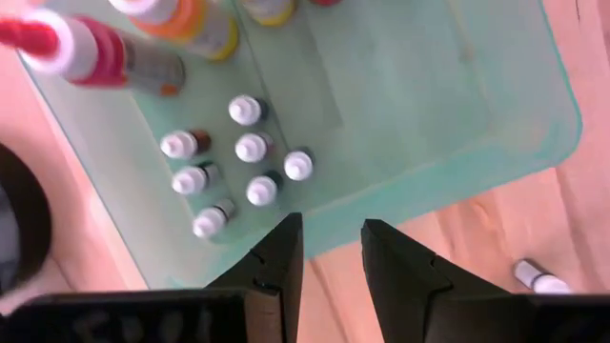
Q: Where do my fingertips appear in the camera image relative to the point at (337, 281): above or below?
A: In the camera image, the fingertips are above the point at (337, 281).
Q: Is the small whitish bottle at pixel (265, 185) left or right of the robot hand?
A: To center on the small whitish bottle at pixel (265, 185), the arm must translate left.
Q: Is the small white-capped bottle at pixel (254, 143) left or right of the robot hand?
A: To center on the small white-capped bottle at pixel (254, 143), the arm must translate left.
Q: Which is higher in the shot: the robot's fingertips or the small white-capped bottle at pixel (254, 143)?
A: The small white-capped bottle at pixel (254, 143) is higher in the shot.
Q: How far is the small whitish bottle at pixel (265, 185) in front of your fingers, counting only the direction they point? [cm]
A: The axial distance from the jaws to the small whitish bottle at pixel (265, 185) is 9.0cm.
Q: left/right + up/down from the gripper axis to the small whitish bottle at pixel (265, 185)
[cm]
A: To center the small whitish bottle at pixel (265, 185) on the tool axis, the gripper moves 3.8cm left and 2.0cm down.
